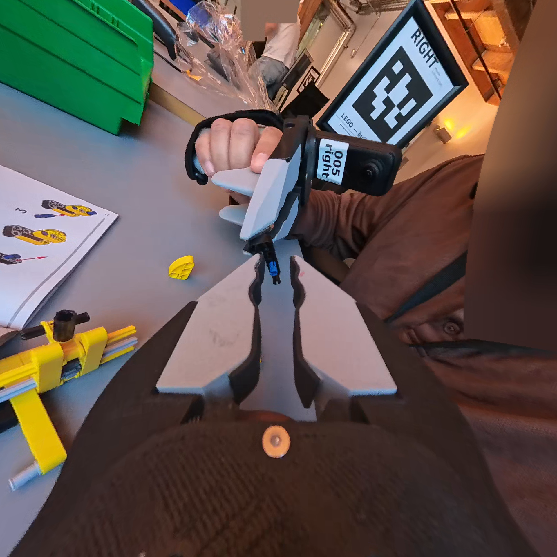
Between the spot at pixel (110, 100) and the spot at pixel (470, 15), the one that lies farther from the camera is the spot at pixel (470, 15).
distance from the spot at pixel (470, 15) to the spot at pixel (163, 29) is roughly 528 centimetres
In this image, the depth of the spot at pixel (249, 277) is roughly 11 centimetres.
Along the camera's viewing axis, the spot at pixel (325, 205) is 38 centimetres out.
